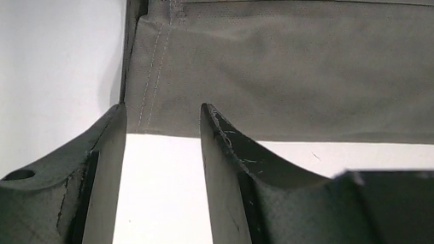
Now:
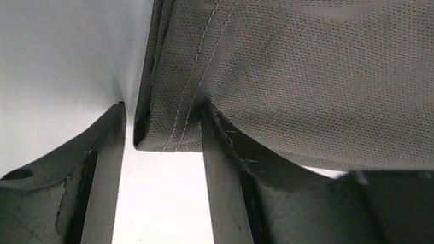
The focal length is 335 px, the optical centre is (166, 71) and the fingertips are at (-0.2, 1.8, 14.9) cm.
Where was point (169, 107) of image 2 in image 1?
[138, 97]
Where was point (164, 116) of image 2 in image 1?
[135, 103]
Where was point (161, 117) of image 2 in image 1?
[136, 105]
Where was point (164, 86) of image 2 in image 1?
[134, 84]
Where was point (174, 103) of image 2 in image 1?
[141, 94]
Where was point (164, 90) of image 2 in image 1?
[134, 87]
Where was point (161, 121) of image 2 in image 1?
[135, 107]
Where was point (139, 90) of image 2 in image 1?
[120, 88]
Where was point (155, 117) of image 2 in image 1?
[131, 105]
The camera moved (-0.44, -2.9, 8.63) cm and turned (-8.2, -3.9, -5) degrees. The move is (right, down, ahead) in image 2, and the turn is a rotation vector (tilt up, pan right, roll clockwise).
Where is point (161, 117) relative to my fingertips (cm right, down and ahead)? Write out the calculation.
Match in image 1: (136, 105)
Lens distortion: small
Without the rotation = (136, 105) rotated by (8.2, 3.9, 5) degrees = (158, 55)
Disparity in y = 55 − 117 = -62 px
Pixels from centre = 55 − 71 = -16 px
Depth = (focal length × move down − pixels from centre × move ahead) / disparity = (335 × (-2.9) − (-16) × 8.63) / (-62) = (-971.5 − (-138.08)) / (-62) = -833.42 / (-62) = 13.4 cm
Right of the camera = (x − centre x) × depth / focal length = (161 − 166) × 13.4 / 335 = -0.2 cm
Down from the camera = (y − centre y) × depth / focal length = (117 − 71) × 13.4 / 335 = 1.8 cm
From the fingertips = (right, down, depth) − fingertips = (-0.2, 1.8, 13.4) − (-0.2, 1.8, 14.9) = (0.0, 0.0, -1.5) cm
If I closed now, would that point be between the fingertips? maybe
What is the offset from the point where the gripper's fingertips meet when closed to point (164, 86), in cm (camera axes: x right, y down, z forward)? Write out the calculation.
Match in image 1: (134, 84)
Lens distortion: small
Without the rotation = (134, 84) rotated by (8.2, 3.9, 5) degrees = (158, 34)
Disparity in y = 34 − 86 = -52 px
Pixels from centre = 34 − 71 = -37 px
Depth = (focal length × move down − pixels from centre × move ahead) / disparity = (335 × (-2.9) − (-37) × 8.63) / (-52) = (-971.5 − (-319.31)) / (-52) = -652.19 / (-52) = 12.5 cm
Right of the camera = (x − centre x) × depth / focal length = (164 − 166) × 12.5 / 335 = -0.1 cm
Down from the camera = (y − centre y) × depth / focal length = (86 − 71) × 12.5 / 335 = 0.6 cm
From the fingertips = (right, down, depth) − fingertips = (-0.1, 0.6, 12.5) − (-0.2, 1.8, 14.9) = (0.1, -1.2, -2.4) cm
If I closed now, would that point be between the fingertips? no
